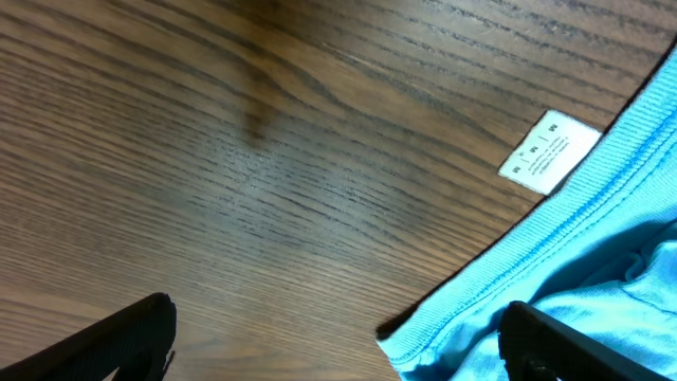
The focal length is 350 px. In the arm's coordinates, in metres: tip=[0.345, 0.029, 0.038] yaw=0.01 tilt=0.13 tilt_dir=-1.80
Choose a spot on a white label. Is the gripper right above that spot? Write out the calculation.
White label: pixel (548, 151)
Where the gripper would land: (341, 209)
Error right in the image ≈ 0.071 m
Error up in the image ≈ 0.028 m
Image right, in the arm's axes = (cos(yaw), sin(yaw)) = (cos(0.01), sin(0.01)) = (1.000, 0.010)
Image up, in the arm's axes = (-sin(yaw), cos(yaw)) = (-0.010, 1.000)
Move = error right × image right + error up × image up = 0.071 × (1.000, 0.010) + 0.028 × (-0.010, 1.000) = (0.071, 0.029) m
Target = tip + move = (0.345, 0.029) + (0.071, 0.029) = (0.416, 0.058) m
Distance to move = √(0.071² + 0.029²) = 0.077 m
Lined up (within 0.02 m)? 0.077 ≥ 0.02, so no
